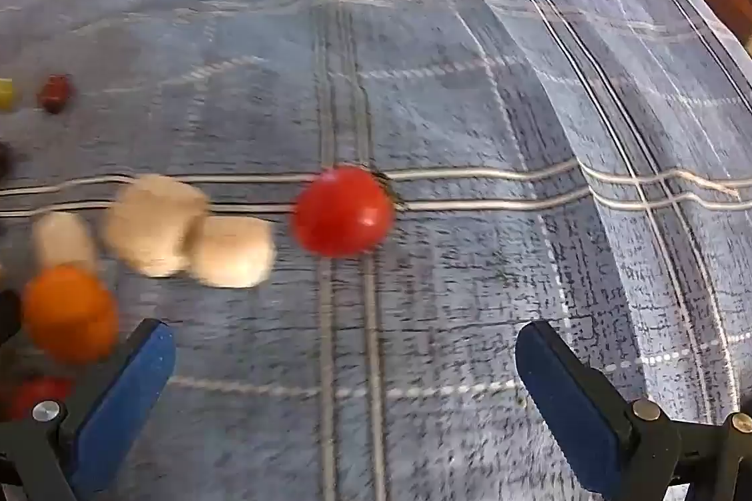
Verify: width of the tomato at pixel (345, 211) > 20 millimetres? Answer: Yes
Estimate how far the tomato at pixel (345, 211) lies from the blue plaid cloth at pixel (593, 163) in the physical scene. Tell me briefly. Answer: Looks like 120 millimetres.
